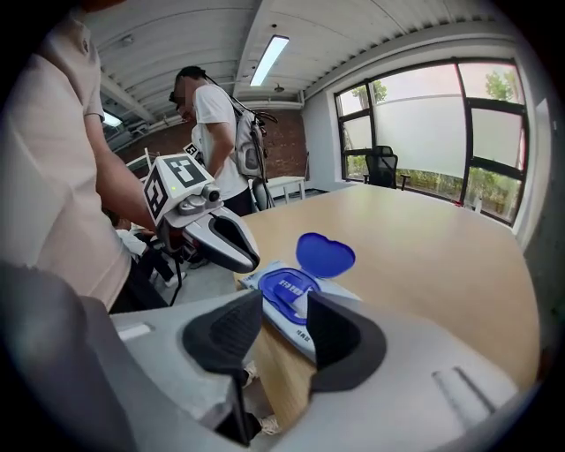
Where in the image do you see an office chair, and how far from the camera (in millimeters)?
(384, 163), 1713 millimeters

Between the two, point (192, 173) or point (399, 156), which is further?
point (399, 156)

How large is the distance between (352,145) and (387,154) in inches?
56.61

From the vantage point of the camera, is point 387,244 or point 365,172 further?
point 365,172

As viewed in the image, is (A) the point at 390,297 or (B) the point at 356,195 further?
(B) the point at 356,195

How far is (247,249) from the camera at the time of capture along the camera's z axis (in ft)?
0.600

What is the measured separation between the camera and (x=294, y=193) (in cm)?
423.3

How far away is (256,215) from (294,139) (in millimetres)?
3880

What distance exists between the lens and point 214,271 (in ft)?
4.884

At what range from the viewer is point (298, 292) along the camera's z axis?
189mm

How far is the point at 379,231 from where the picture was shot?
366mm

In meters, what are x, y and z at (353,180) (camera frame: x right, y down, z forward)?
(1.812, -1.146, 3.125)

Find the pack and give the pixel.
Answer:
[284,287]

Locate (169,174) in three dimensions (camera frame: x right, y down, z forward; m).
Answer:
(-0.138, -0.062, 0.128)

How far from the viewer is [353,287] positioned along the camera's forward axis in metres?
0.227

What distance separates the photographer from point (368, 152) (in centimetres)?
248.4

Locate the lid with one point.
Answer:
(325, 255)

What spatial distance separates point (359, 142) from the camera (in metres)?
2.585

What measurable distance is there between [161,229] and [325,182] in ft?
13.199

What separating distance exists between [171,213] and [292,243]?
0.314m
